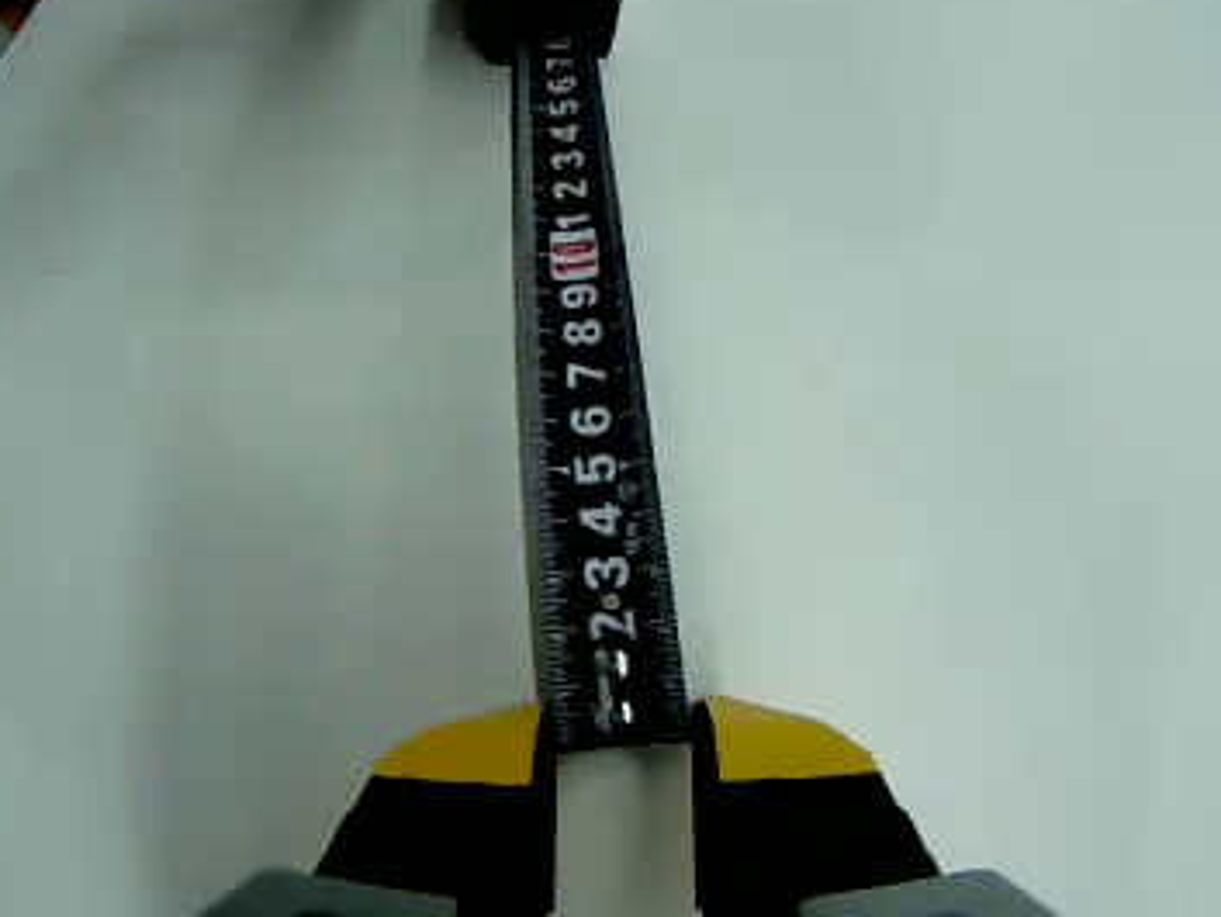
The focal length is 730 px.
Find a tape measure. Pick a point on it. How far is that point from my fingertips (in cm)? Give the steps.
Where the fingertips would meet: pixel (657, 697), depth ≈ 12.5 cm
Tape measure: pixel (603, 610), depth ≈ 11.9 cm
Ahead = object depth - fingertip depth = 11.9 - 12.5 = -0.6 cm
Right of the fingertips ≈ -0.9 cm
Down from the fingertips ≈ -2.0 cm
Distance = √(ahead² + right² + down²) = √((-0.6)² + (-0.9)² + (-2.0)²) = 2.3 cm
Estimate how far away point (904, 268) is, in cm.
17.4
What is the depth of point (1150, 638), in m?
0.129
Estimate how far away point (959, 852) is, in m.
0.111
